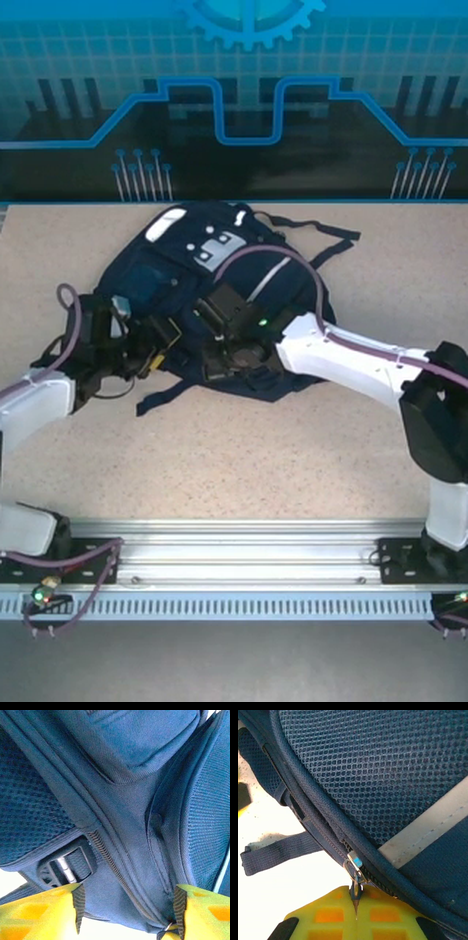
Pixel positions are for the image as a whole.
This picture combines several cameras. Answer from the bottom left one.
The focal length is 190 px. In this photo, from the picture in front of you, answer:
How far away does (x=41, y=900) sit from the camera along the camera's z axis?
0.245 ft

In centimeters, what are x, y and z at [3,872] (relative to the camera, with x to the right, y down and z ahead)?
(-8.1, 3.5, 14.0)

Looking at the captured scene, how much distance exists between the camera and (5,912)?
0.066 metres

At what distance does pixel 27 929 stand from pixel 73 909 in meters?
0.022

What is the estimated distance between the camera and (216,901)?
69mm

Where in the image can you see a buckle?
[66, 866]

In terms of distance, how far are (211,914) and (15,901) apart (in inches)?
2.88

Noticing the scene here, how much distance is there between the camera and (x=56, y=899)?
7.5cm

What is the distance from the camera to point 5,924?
61 mm

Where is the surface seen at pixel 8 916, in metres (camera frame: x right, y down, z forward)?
(-0.036, 0.031, 0.064)

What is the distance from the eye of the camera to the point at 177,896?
8.6 cm

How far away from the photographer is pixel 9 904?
2.86 inches

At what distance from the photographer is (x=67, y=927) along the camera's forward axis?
0.240 ft
